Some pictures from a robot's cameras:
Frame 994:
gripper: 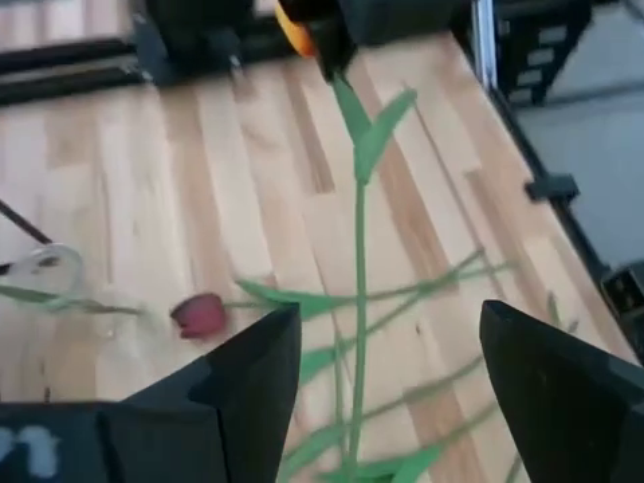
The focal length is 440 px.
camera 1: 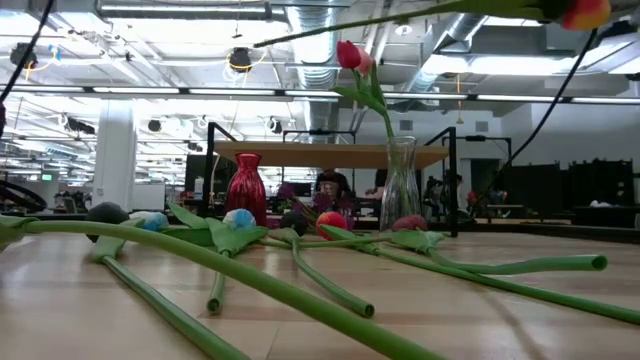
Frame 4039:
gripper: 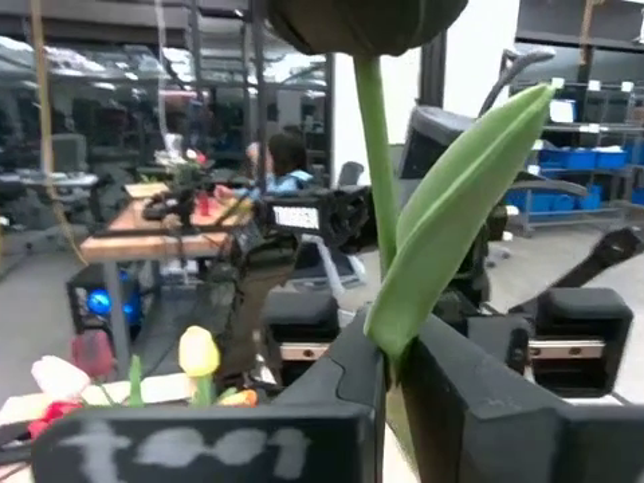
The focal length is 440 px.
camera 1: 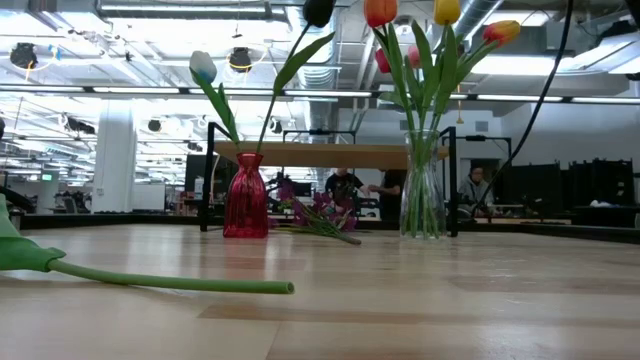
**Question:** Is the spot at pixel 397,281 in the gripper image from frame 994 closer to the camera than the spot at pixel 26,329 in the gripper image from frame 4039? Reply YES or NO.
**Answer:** YES

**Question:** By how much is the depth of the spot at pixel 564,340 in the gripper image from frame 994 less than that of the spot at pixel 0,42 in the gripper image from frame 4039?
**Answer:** 416.3 cm

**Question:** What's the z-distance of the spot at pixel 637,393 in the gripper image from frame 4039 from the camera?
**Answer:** approximately 219.0 cm

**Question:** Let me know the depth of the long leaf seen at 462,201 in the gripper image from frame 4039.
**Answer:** approximately 7.5 cm

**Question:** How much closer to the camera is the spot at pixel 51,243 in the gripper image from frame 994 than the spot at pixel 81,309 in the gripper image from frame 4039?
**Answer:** 207.6 cm

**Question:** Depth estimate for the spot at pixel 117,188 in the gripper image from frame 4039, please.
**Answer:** approximately 402.1 cm

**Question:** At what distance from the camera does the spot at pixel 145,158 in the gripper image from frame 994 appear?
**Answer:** approximately 51.7 cm

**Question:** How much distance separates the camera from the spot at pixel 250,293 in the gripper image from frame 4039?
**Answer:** approximately 59.4 cm

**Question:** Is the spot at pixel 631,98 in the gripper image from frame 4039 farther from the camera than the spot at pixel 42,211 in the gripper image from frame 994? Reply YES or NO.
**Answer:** YES

